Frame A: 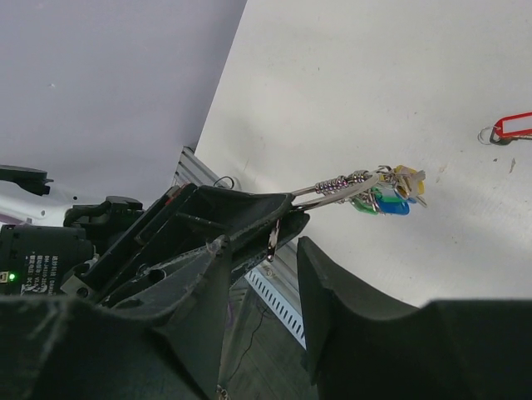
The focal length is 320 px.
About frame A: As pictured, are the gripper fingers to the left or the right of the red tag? left
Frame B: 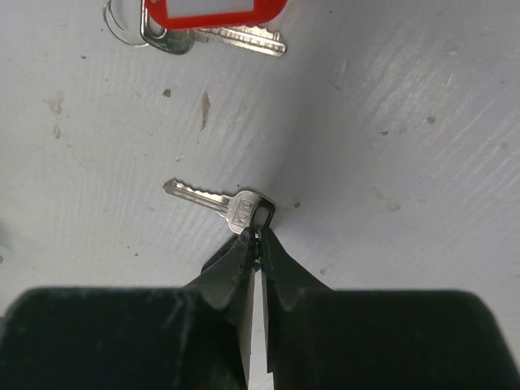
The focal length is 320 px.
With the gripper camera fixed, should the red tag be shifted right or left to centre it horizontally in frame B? right
